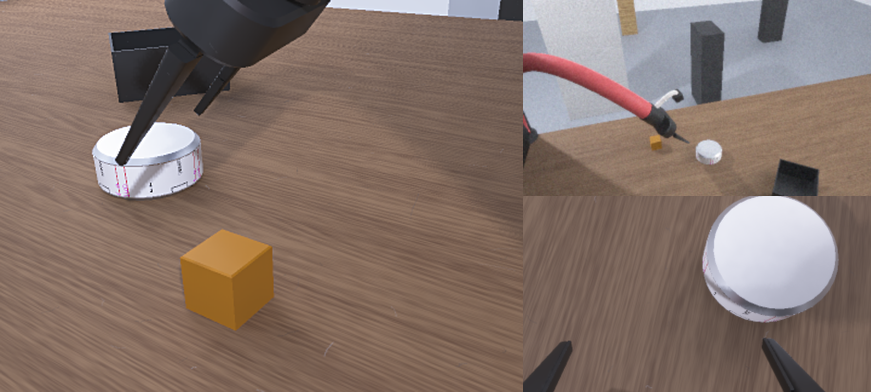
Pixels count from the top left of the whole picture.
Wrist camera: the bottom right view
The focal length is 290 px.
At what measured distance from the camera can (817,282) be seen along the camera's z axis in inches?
7.51

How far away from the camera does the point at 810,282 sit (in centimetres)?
19.0

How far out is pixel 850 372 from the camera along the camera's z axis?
21.5 centimetres

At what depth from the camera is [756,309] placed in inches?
7.32

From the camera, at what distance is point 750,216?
0.648 feet
